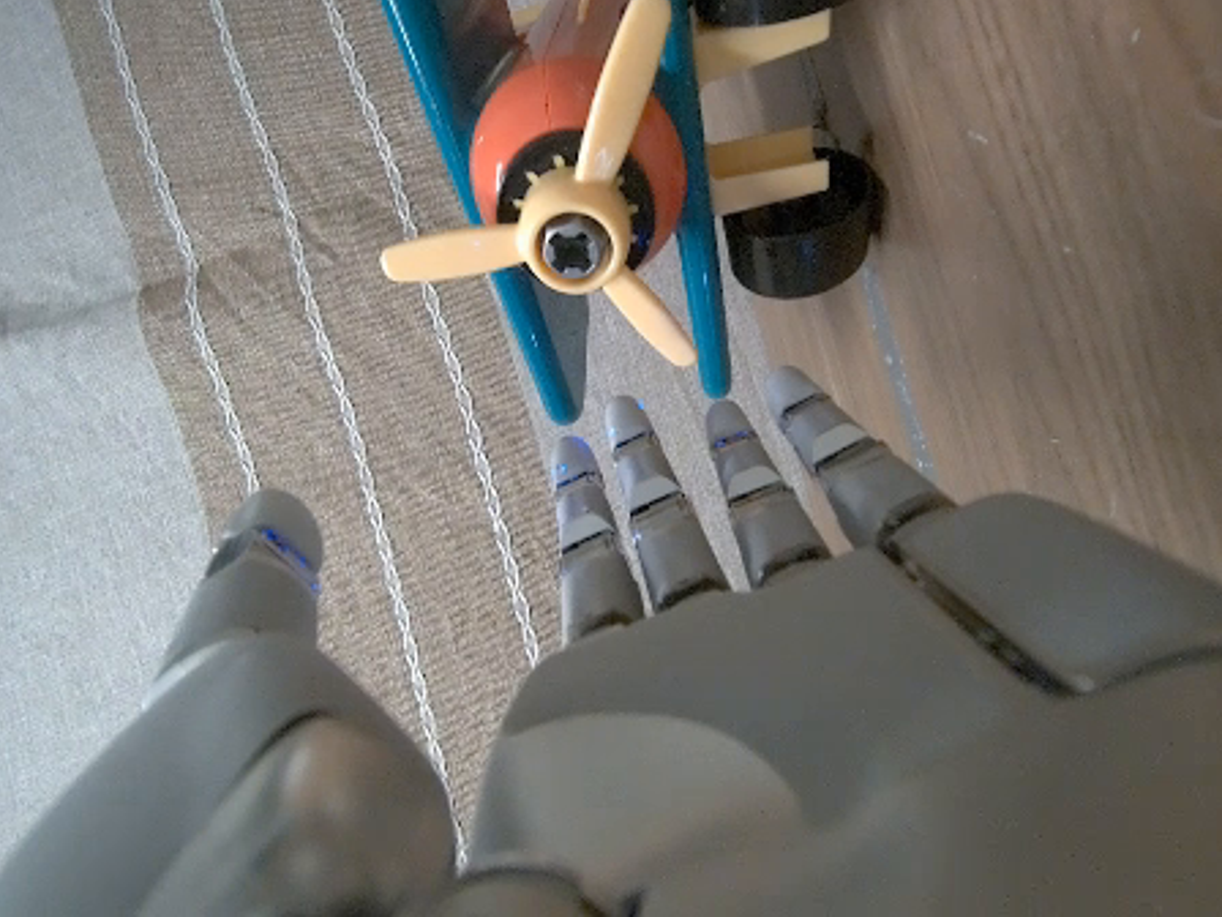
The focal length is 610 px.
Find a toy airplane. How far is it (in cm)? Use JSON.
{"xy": [557, 88], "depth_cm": 18.9}
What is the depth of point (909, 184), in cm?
21.6
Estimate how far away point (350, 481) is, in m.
0.550
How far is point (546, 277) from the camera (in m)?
0.199
